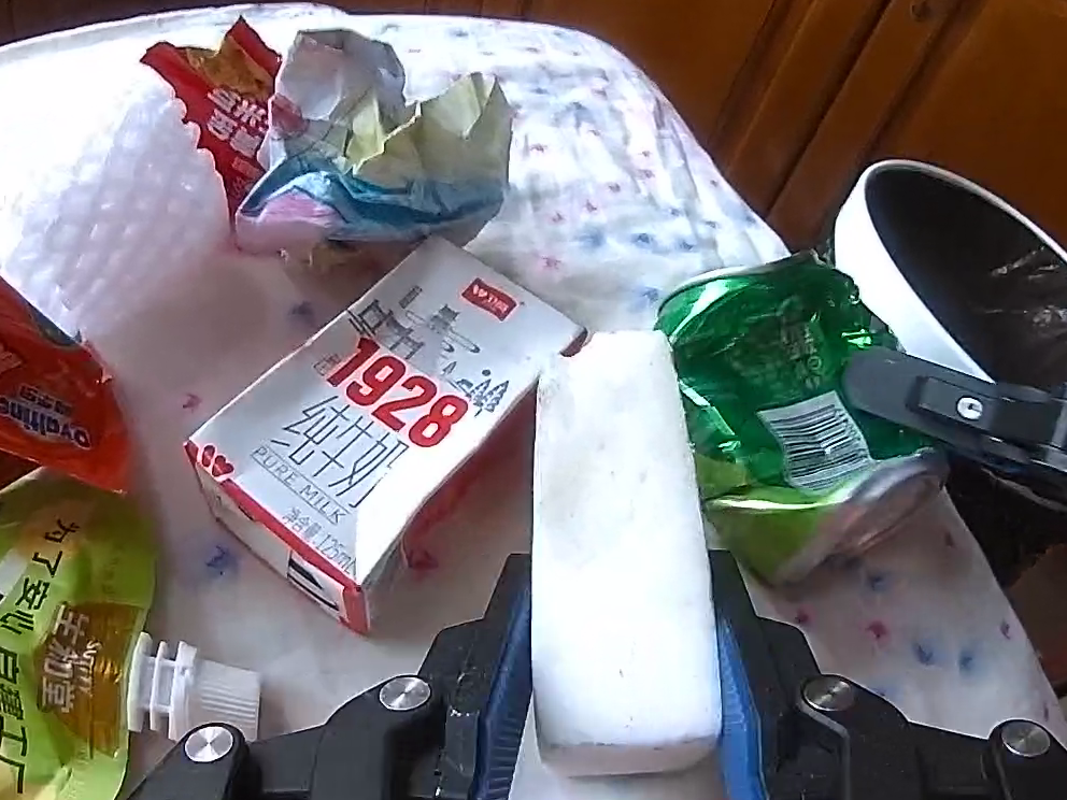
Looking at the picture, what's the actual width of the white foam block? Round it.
3 cm.
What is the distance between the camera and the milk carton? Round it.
12 cm.
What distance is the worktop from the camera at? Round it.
16 cm.
